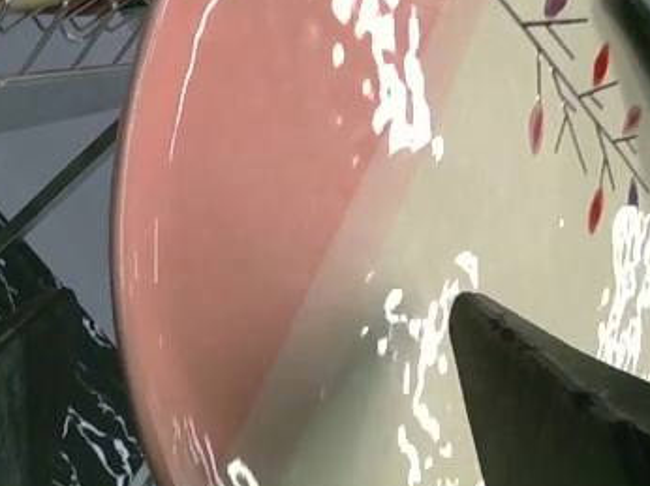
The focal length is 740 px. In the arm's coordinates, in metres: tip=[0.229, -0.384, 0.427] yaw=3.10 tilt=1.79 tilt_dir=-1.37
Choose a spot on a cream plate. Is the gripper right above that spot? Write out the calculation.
Cream plate: pixel (397, 109)
Going straight down, the gripper lands at: (271, 315)
Offset right in the image: about -0.013 m, after correcting for the viewing angle (in raw pixels, the point is right of the landing spot)
Offset up in the image: about 0.016 m
Image right, in the arm's axes = (cos(yaw), sin(yaw)) = (cos(3.10), sin(3.10)) = (-0.999, 0.042)
Image up, in the arm's axes = (-sin(yaw), cos(yaw)) = (-0.042, -0.999)
Move = offset right * image right + offset up * image up = -0.013 * (-0.999, 0.042) + 0.016 * (-0.042, -0.999) = (0.012, -0.017) m
Target = tip + move = (0.229, -0.384) + (0.012, -0.017) = (0.241, -0.401) m
Distance to move = sqrt(0.012^2 + (-0.017)^2) = 0.021 m
Lined up (within 0.02 m)? 0.021 >= 0.02, so no
